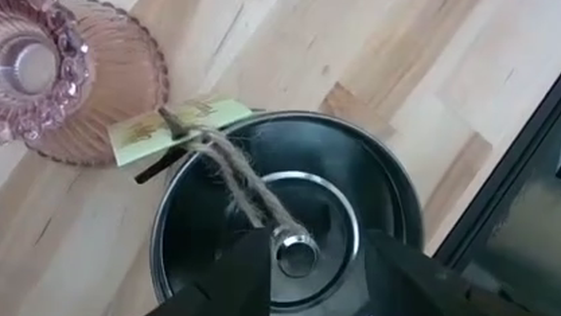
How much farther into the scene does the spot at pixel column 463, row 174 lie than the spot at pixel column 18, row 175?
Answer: approx. 0.075 metres
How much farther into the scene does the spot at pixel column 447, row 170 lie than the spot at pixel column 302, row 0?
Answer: approx. 0.047 metres
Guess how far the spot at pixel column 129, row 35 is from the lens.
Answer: approx. 0.211 metres
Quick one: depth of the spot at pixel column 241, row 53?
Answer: approx. 0.239 metres
